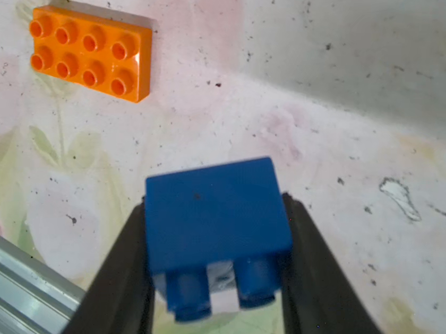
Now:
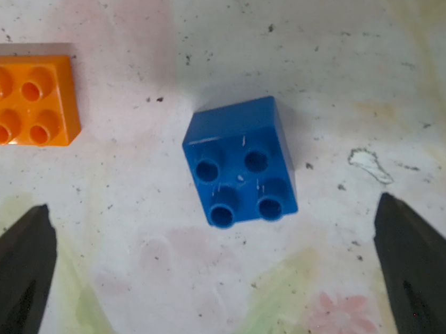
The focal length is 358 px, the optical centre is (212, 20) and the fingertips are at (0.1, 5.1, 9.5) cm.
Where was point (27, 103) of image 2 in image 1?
[113, 60]
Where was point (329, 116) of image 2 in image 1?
[368, 140]
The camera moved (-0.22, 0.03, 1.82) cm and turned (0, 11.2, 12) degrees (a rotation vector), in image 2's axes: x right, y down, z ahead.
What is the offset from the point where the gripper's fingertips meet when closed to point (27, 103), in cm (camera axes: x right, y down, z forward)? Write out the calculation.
Same point in image 1: (113, 60)
Lens distortion: small
Without the rotation = (113, 60) rotated by (0, -11.2, -12) degrees = (45, 92)
Parallax in x = 45 - 27 = 18 px
Pixels from centre = 45 - 212 = -167 px
Depth = (focal length · move right - pixels from centre · move ahead) / parallax = (358 · (-0.22) - (-167) · 1.82) / 18 = (-78.76 - (-303.94)) / 18 = 225.18 / 18 = 12.5 cm
Right of the camera ≈ -6.5 cm
Down from the camera ≈ 2.7 cm
Offset = (right, down, depth) - fingertips = (-6.5, 2.7, 12.5) - (0.1, 5.1, 9.5) = (-6.6, -2.4, 3.0) cm
Is that point where the fingertips would close? no
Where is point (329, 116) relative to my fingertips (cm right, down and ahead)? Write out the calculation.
Same point in image 1: (368, 140)
Lens distortion: small
Without the rotation = (368, 140) rotated by (0, -11.2, -12) degrees = (310, 106)
Parallax in x = 310 - 329 = -19 px
Pixels from centre = 310 - 212 = 98 px
Depth = (focal length · move right - pixels from centre · move ahead) / parallax = (358 · (-0.22) - 98 · 1.82) / (-19) = (-78.76 - 178.36) / (-19) = -257.12 / (-19) = 13.5 cm
Right of the camera ≈ 4.4 cm
Down from the camera ≈ 3.4 cm
Offset = (right, down, depth) - fingertips = (4.4, 3.4, 13.5) - (0.1, 5.1, 9.5) = (4.3, -1.7, 4.0) cm
Is that point where the fingertips would close? no
